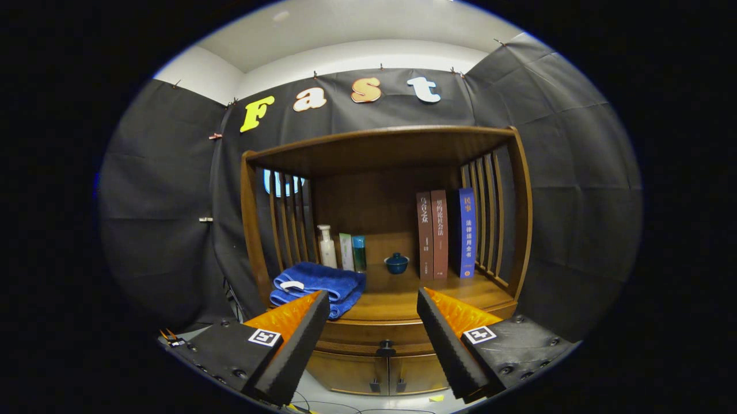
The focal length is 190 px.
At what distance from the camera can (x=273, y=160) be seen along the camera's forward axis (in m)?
0.343

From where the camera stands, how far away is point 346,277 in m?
0.400

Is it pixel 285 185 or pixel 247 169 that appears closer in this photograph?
pixel 247 169

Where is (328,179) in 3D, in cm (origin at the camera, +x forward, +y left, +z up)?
(65.4, 15.9, 14.5)

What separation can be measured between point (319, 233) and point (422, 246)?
36.9cm

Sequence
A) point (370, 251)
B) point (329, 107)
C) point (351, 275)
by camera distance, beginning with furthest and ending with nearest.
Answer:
point (329, 107), point (370, 251), point (351, 275)

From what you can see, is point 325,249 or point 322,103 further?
point 322,103

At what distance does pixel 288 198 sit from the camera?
1.693 ft

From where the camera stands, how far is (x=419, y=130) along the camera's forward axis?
269 millimetres

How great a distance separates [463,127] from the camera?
256 millimetres

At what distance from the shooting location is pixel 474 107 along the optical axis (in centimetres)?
93.1

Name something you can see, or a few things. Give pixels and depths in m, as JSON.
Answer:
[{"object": "countertop", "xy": [403, 299], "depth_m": 0.377}]

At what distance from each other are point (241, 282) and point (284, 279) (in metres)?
1.071

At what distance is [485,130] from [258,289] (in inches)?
22.21

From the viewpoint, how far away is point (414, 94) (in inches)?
37.23

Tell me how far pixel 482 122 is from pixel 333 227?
1.134 m

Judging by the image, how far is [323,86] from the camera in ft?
3.217

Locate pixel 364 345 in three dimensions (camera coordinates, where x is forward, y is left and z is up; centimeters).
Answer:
(29.8, 1.6, -31.0)
